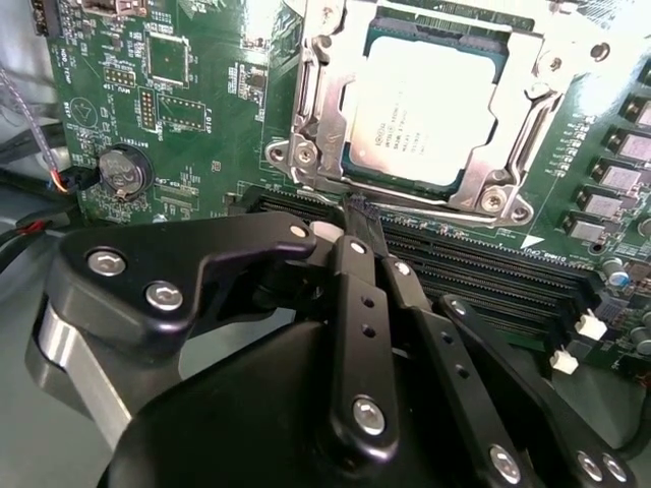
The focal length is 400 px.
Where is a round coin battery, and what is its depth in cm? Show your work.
Location: (122, 172)
Edge pixels: (102, 152), (147, 188)
Size in pixels = √((147 - 102)² + (188 - 152)²) = 58 px
Real size ≈ 2.3 cm
Depth = focal length × real size / size in pixels = 400 × 2.3 / 58 = 15.9 cm
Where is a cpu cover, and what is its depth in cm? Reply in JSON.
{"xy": [522, 106], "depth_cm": 12.4}
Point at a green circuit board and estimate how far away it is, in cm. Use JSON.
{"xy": [224, 112], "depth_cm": 15.3}
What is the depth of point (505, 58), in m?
0.12
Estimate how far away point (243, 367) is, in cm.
7.3
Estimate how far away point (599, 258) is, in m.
0.15
